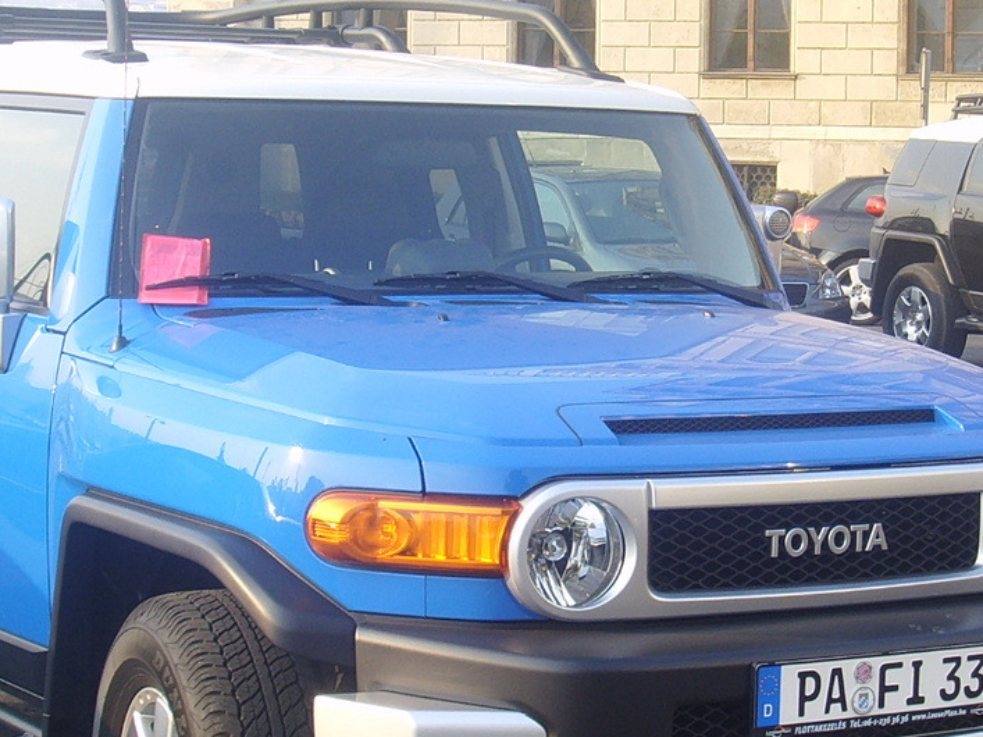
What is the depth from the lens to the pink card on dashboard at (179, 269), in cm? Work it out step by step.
Edge pixels: (139, 269), (210, 269)
Actual size parallel to the image plane: about 15.0 cm
Size in pixels = 210 - 139 = 71 px
Focal length: about 2300 px
Depth = focal length * actual size / size in pixels = 2300 * 15.0 / 71 = 485.9 cm
